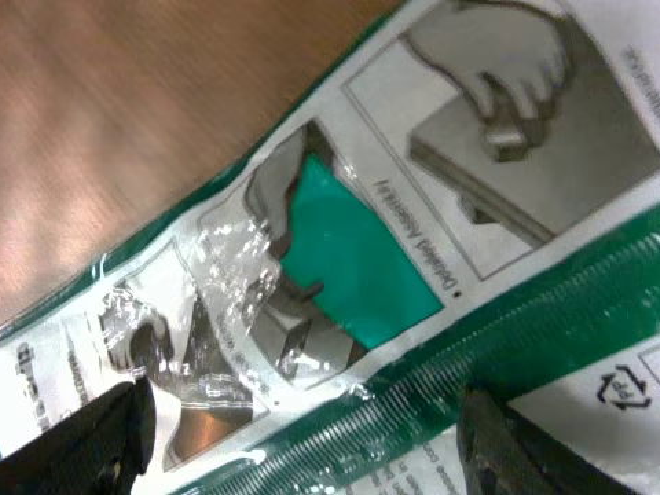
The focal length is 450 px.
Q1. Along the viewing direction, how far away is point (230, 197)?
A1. Point (230, 197) lies at roughly 0.116 meters from the camera.

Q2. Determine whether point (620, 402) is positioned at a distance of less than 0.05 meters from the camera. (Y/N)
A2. N

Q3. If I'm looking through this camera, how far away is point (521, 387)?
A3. Looking through the camera, point (521, 387) is about 0.098 meters away.

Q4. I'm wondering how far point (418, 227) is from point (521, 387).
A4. Measured in 3D, the distance from point (521, 387) to point (418, 227) is 0.040 meters.

